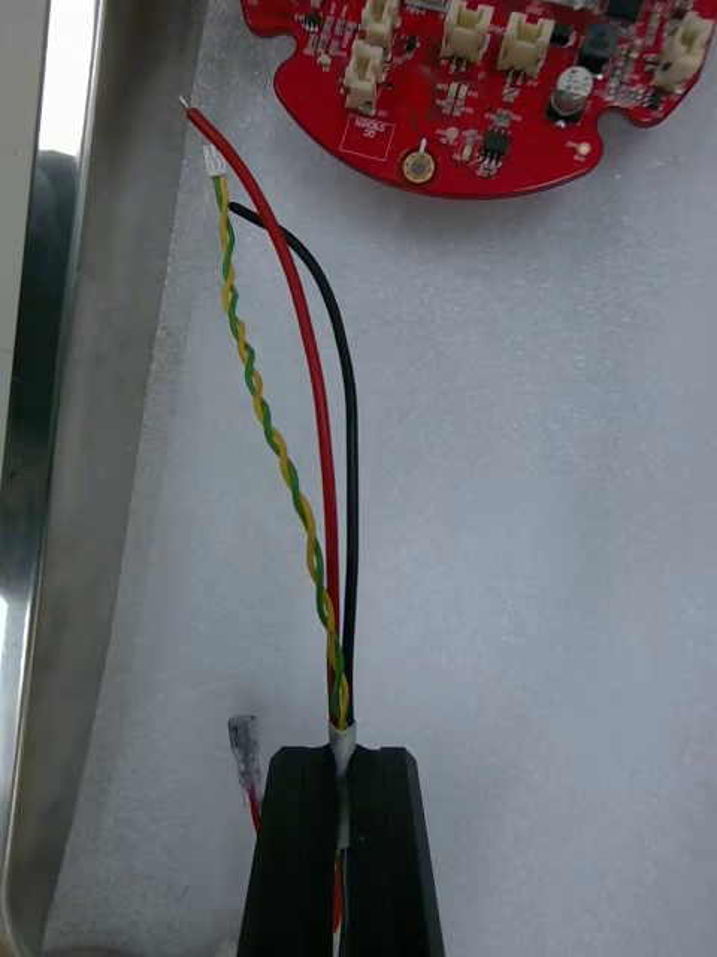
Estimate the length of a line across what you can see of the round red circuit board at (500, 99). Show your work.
Physical size ~ 7.6 cm
Opposite edges: (280, 99), (681, 99)
Size in the image = 681 - 280 = 401 px
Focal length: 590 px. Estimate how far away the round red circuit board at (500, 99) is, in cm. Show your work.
Depth = focal length * physical size / size in the image = 590 * 7.6 / 401 = 11.2 cm
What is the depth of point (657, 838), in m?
0.148
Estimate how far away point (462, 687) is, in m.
0.147
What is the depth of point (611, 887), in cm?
15.2
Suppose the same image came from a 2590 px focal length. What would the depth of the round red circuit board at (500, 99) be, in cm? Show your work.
Depth = focal length * physical size / size in the image = 2590 * 7.6 / 401 = 49.1 cm
